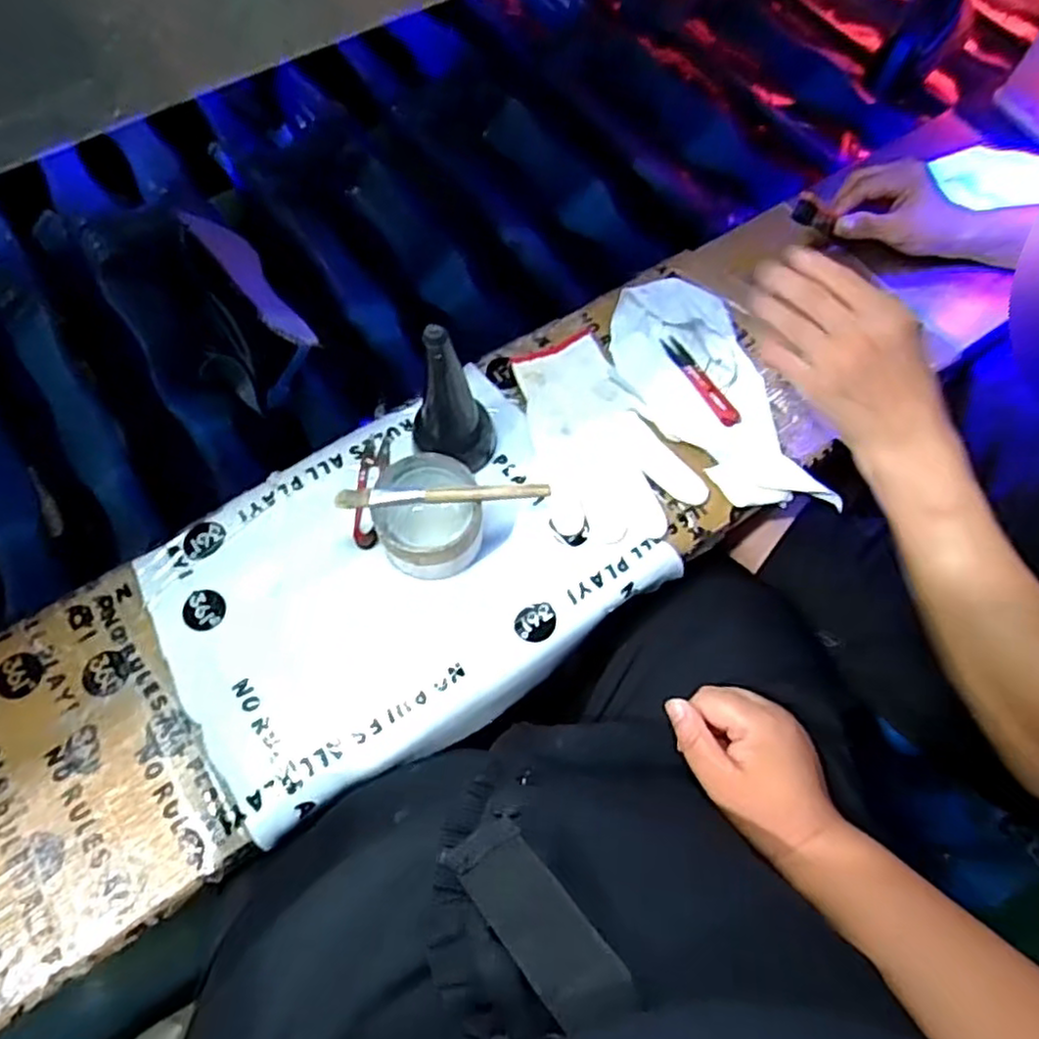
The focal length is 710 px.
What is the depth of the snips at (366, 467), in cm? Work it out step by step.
Edges: (384, 435), (367, 549)
Actual size parallel to the image plane ≈ 9.5 cm
Size in pixels = √((384 - 367)² + (549 - 435)²) = 115 px
Depth = focal length × actual size / size in pixels = 710 × 9.5 / 115 = 58.7 cm
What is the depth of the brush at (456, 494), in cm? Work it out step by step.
Edges: (334, 501), (551, 488)
Actual size parallel to the image plane ≈ 15.9 cm
Size in pixels = √((551 - 334)² + (501 - 488)²) = 217 px
Depth = focal length × actual size / size in pixels = 710 × 15.9 / 217 = 52.0 cm
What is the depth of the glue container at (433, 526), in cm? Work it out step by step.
Edges: (426, 452), (426, 579)
Actual size parallel to the image plane ≈ 9.9 cm
Size in pixels = 579 - 452 = 127 px
Depth = focal length × actual size / size in pixels = 710 × 9.9 / 127 = 55.3 cm
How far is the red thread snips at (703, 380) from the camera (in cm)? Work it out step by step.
Edges: (667, 338), (736, 424)
Actual size parallel to the image plane ≈ 9.9 cm
Size in pixels = √((736 - 667)² + (424 - 338)²) = 110 px
Depth = focal length × actual size / size in pixels = 710 × 9.9 / 110 = 63.9 cm
